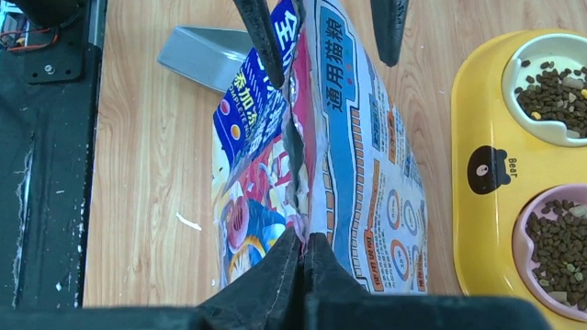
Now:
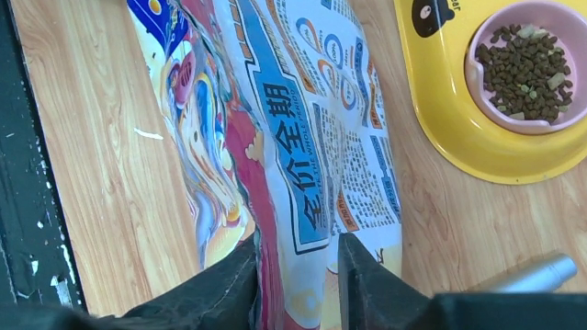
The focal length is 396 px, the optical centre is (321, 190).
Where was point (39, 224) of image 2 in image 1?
[58, 286]
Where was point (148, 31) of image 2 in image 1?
[222, 148]
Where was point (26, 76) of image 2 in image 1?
[92, 141]
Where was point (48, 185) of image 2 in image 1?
[79, 248]
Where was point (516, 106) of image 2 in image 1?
[559, 283]
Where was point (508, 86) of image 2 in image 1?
[554, 261]
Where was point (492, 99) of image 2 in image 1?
[535, 270]
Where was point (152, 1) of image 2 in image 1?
[234, 127]
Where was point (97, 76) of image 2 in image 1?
[157, 156]
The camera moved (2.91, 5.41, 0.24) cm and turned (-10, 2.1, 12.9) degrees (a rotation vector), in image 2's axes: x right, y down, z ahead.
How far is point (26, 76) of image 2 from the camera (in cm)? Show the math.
Match in image 1: (92, 141)
Lens distortion: small
Corrected for the turn = (92, 141) rotated by (10, -2.1, -12.9) degrees = (52, 125)
Parallax in y = 125 - 76 = 49 px
Pixels from centre = 125 - 190 = -65 px
Depth = (focal length × move down - pixels from centre × move ahead) / parallax = (396 × 5.41 - (-65) × 0.24) / 49 = (2142.36 - (-15.6)) / 49 = 2157.96 / 49 = 44.0 cm
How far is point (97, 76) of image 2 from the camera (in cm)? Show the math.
Match in image 1: (157, 156)
Lens distortion: small
Corrected for the turn = (157, 156) rotated by (10, -2.1, -12.9) degrees = (124, 125)
Parallax in y = 125 - 76 = 49 px
Pixels from centre = 125 - 190 = -65 px
Depth = (focal length × move down - pixels from centre × move ahead) / parallax = (396 × 5.41 - (-65) × 0.24) / 49 = (2142.36 - (-15.6)) / 49 = 2157.96 / 49 = 44.0 cm
